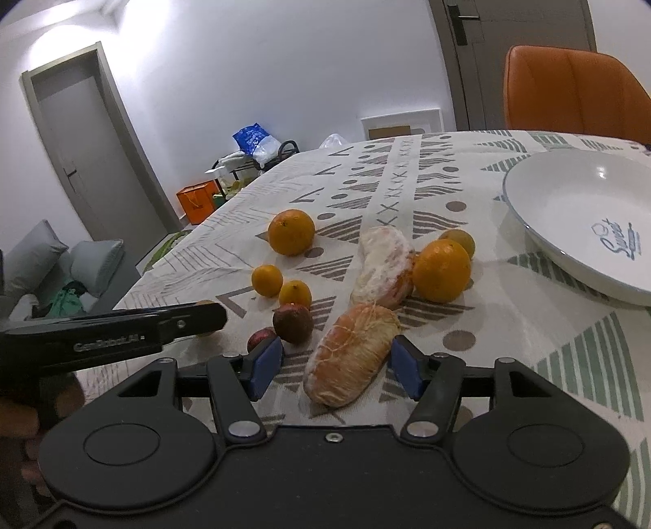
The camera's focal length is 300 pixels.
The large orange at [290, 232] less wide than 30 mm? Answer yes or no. No.
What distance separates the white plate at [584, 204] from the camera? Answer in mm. 204 mm.
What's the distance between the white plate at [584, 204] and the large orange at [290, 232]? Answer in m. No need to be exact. 0.28 m.
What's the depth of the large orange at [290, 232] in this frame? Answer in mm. 265 mm.
